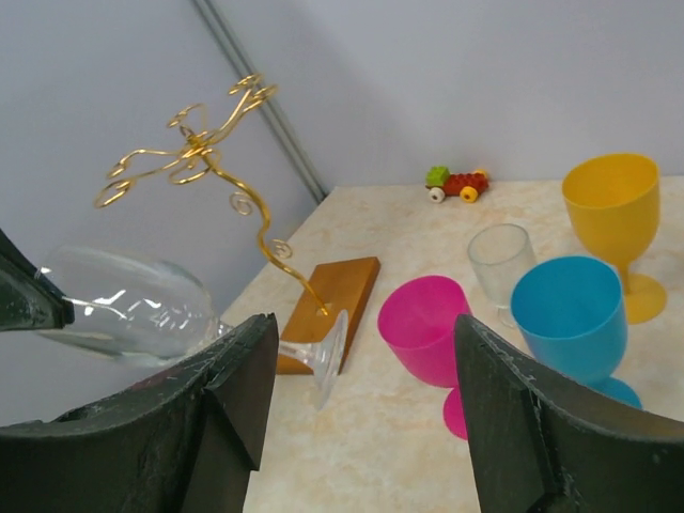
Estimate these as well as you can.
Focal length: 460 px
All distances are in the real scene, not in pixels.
**how far apart the point at (577, 50) and the point at (510, 63)**
The distance is about 9.1 centimetres.

**Depth check: which is nearer the camera, the point at (621, 269) or the point at (344, 208)?**
The closer one is the point at (621, 269).

**what depth is the point at (510, 63) at**
About 63.0 centimetres from the camera.

**Estimate the camera's range to the point at (469, 211).**
Approximately 75.2 centimetres.

**please estimate depth for the point at (577, 50)**
It's about 56.7 centimetres away.

**Which sits further from the lens, the point at (506, 448) or the point at (656, 36)?**
The point at (656, 36).

**If I drew a straight line from the point at (506, 448) to the point at (344, 208), how long would it be?**
Looks like 87.9 centimetres.

